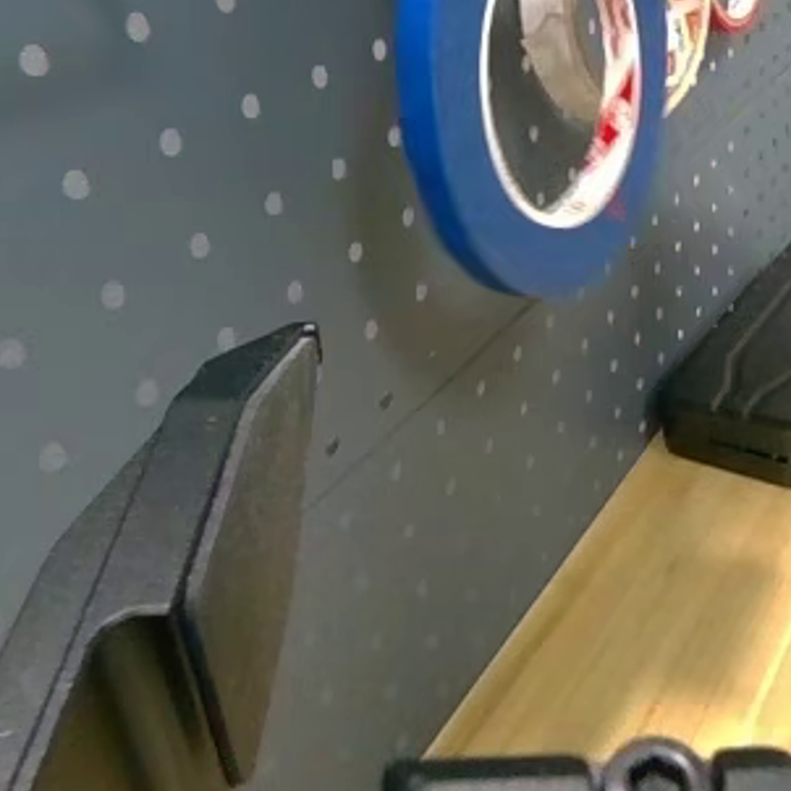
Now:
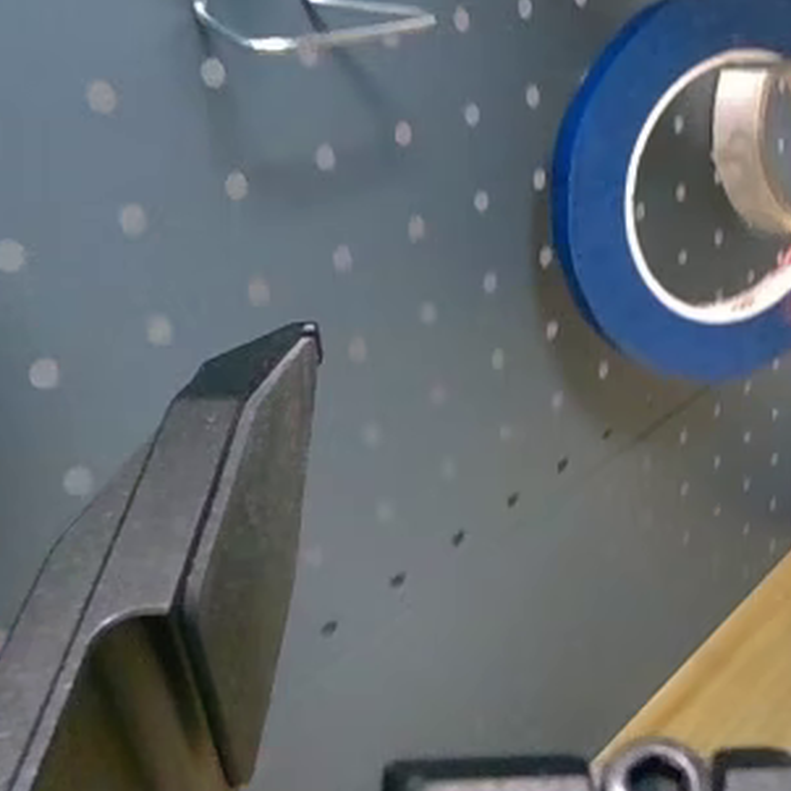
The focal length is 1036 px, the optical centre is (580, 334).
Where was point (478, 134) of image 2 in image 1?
[236, 24]
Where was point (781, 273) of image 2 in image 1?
[600, 167]
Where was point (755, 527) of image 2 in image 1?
[602, 439]
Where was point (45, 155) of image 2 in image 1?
out of view
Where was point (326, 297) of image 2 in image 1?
[60, 236]
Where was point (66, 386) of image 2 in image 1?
out of view
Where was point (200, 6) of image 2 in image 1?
out of view
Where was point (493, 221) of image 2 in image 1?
[270, 130]
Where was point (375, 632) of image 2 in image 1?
hidden
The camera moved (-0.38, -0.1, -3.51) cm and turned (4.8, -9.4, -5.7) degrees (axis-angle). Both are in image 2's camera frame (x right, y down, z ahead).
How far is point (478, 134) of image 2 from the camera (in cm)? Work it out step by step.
Match in image 1: (236, 24)
Lens distortion: small
Without the rotation = (236, 24) rotated by (-4.8, 9.4, 5.7) degrees = (448, 104)
Disparity in x = 448 - 478 = -30 px
Pixels from centre = 448 - 580 = -132 px
Depth = (focal length * move right - pixels from centre * move ahead) / disparity = (1036 * (-0.38) - (-132) * (-3.51)) / (-30) = (-393.68 - 463.32) / (-30) = -857 / (-30) = 28.6 cm
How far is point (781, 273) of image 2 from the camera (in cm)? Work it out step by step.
Match in image 1: (600, 167)
Lens distortion: small
Without the rotation = (600, 167) rotated by (-4.8, 9.4, 5.7) degrees = (783, 264)
Disparity in y = 264 - 273 = -9 px, too small to triangulate
Estimated depth: about 36.1 cm
